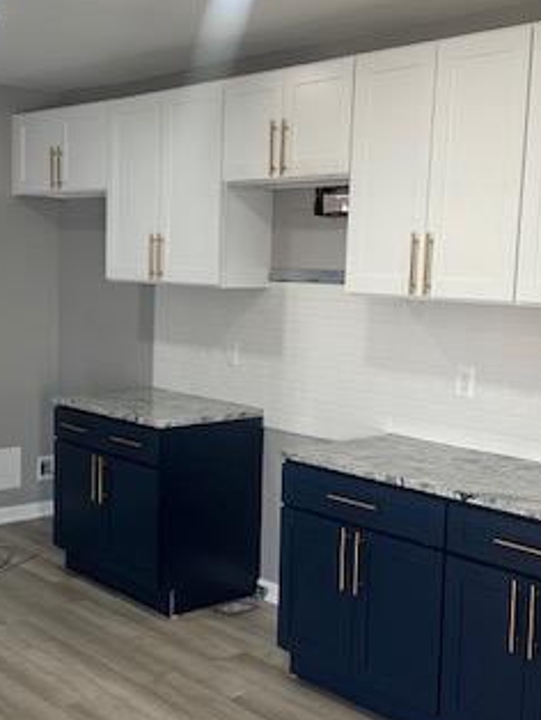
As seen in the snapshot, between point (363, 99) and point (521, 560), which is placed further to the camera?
point (363, 99)

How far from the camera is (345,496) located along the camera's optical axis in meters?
3.74

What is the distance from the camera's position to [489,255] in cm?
356

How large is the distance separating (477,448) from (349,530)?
2.15 ft

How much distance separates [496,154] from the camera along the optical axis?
3.53 m

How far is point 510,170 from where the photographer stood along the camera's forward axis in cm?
349

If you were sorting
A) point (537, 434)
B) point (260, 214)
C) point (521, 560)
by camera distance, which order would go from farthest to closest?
point (260, 214), point (537, 434), point (521, 560)

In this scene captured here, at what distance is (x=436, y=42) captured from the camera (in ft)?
12.1

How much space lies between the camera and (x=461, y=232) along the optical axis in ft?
11.9

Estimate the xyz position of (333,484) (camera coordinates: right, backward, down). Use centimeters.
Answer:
(23, -378, 46)

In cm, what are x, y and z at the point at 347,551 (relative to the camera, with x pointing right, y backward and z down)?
(27, -373, 69)

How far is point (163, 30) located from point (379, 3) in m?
0.95

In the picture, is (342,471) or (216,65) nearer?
(342,471)

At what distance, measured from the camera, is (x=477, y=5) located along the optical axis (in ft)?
12.6

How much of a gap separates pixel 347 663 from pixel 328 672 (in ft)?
0.39

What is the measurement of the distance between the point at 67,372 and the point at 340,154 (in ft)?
8.83

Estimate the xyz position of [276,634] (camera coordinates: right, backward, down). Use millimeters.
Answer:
(23, -4408, 1171)

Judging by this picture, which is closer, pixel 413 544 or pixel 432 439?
pixel 413 544

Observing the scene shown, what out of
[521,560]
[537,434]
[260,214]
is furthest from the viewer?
[260,214]

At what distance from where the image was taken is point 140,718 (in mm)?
3626

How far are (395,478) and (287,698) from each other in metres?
0.98

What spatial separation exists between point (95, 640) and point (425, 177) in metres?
2.31

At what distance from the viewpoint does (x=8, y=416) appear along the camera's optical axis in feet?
19.7
